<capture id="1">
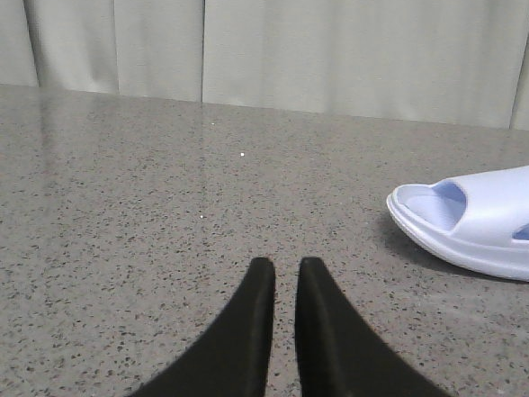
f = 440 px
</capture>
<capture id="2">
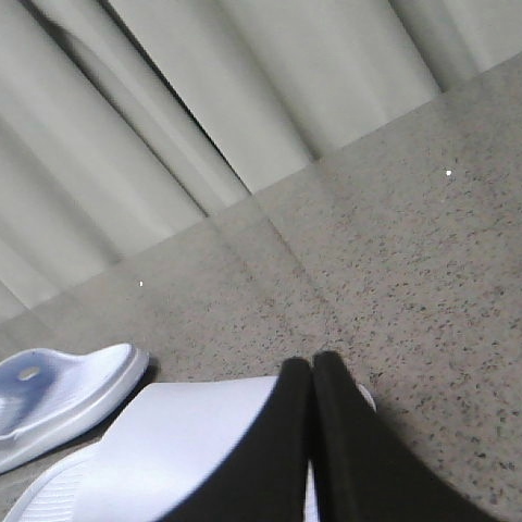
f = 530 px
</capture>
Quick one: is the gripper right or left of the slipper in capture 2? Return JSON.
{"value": "right"}
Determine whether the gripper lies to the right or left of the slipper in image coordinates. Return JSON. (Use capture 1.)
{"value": "left"}
